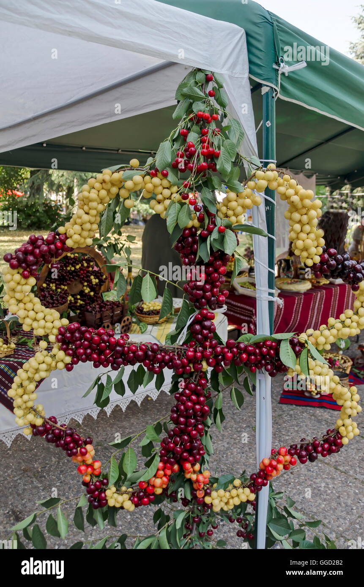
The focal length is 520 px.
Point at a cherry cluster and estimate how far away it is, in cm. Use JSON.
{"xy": [209, 274], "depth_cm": 159.0}
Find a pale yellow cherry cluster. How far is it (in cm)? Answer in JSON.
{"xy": [302, 219], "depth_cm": 155.9}
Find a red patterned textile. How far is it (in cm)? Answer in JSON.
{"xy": [294, 308], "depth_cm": 412.8}
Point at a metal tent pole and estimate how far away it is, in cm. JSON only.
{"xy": [263, 308], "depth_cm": 192.9}
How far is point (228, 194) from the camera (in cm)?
156.8
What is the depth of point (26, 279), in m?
1.476
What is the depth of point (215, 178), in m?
1.555
